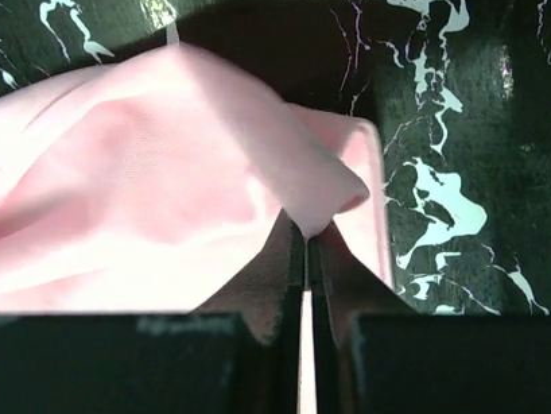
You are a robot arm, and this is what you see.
> Looking down from my wrist, is the pink cloth at (121, 188) off to my left?
yes
> Report the distance the pink cloth at (121, 188) lies ahead of the fingertips along the gripper's heading. Roughly is fine.
0.04 m
